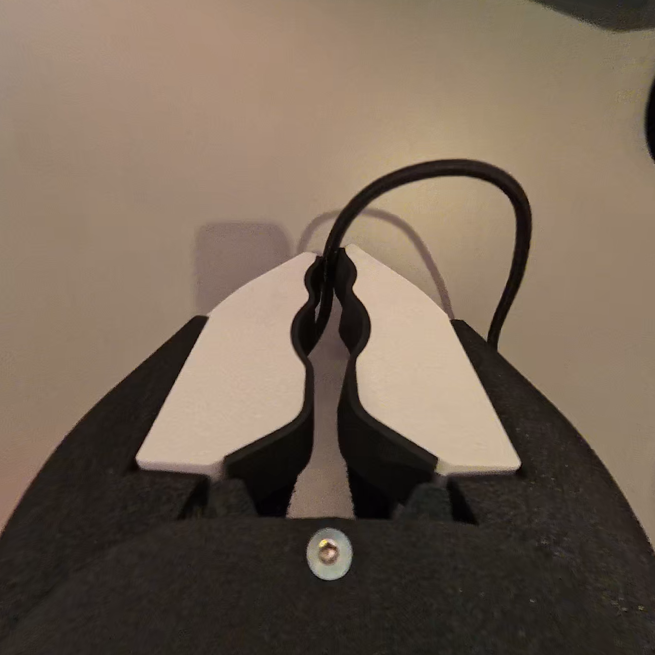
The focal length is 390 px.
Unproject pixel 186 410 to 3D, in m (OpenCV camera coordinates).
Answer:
(-0.026, 0.014, 0.075)

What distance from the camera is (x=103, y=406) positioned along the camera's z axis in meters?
0.07

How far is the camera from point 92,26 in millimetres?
171

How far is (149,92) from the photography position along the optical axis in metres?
0.18

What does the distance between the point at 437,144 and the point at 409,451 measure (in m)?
0.17

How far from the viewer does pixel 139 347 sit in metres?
0.21

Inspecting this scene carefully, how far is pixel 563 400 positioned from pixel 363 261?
16.7 centimetres

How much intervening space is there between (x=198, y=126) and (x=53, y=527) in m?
0.18

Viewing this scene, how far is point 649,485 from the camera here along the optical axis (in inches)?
9.06

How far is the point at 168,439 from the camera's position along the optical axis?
2.77 inches

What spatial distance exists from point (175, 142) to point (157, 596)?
0.19m

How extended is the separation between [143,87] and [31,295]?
0.402 ft

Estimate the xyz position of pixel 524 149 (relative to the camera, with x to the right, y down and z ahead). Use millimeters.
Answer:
(99, -90, 183)

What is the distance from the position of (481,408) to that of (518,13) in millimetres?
199

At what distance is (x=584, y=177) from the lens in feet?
0.61

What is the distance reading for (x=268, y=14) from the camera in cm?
16.8

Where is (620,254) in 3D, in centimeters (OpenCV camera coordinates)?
(15.3, -4.0, 19.6)

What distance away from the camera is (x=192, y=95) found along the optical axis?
17.9cm
